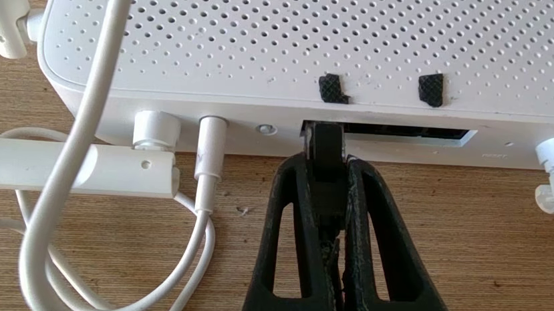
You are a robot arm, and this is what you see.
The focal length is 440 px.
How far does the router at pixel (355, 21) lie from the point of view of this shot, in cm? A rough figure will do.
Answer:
That's 14 cm.
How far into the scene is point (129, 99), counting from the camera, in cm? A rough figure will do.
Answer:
It's 13 cm away.
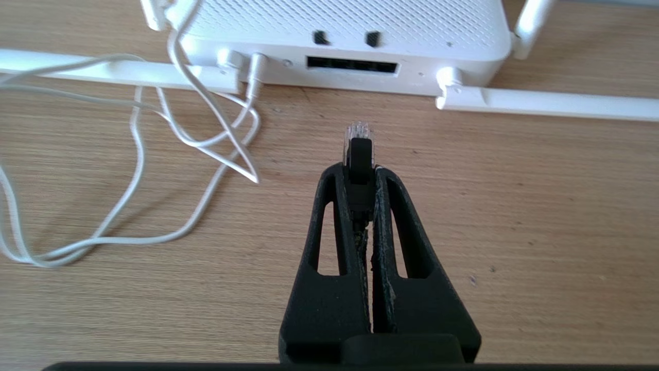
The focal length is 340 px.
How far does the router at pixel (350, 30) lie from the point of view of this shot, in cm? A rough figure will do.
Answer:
That's 19 cm.
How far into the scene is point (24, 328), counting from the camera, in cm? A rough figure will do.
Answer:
It's 15 cm away.
